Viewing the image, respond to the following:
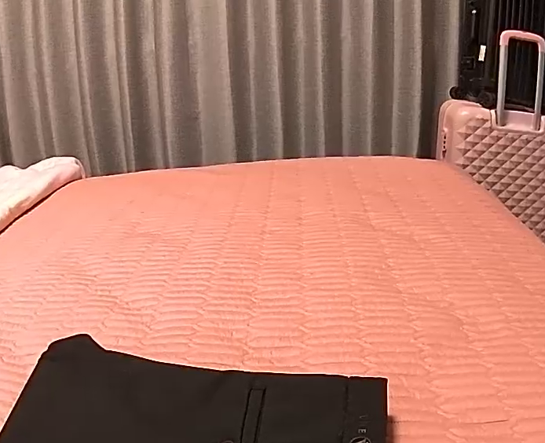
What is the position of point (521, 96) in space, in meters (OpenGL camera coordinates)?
(0.696, 0.395, -1.239)

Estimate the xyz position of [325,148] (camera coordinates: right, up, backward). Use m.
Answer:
(0.178, 0.257, -1.660)

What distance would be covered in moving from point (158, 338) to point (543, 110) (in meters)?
1.25

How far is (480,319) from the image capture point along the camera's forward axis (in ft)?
1.72

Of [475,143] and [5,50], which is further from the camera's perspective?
[5,50]

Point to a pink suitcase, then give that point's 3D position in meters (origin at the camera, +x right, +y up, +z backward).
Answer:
(509, 159), at (0.666, 0.204, -1.273)

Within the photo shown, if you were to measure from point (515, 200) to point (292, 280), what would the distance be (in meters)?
0.97

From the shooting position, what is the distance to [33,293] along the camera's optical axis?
2.149 feet

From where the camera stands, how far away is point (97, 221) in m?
0.93

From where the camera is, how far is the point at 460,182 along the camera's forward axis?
3.408 ft

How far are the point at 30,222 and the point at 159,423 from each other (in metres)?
0.78

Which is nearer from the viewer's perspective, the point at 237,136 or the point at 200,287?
the point at 200,287

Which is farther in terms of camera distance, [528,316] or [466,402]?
[528,316]

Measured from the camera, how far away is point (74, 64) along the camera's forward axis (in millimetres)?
1603

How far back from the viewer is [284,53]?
156.8 cm

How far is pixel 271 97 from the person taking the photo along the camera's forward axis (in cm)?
160.0

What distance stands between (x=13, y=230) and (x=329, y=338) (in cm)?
77.1

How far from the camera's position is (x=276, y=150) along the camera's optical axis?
1661mm
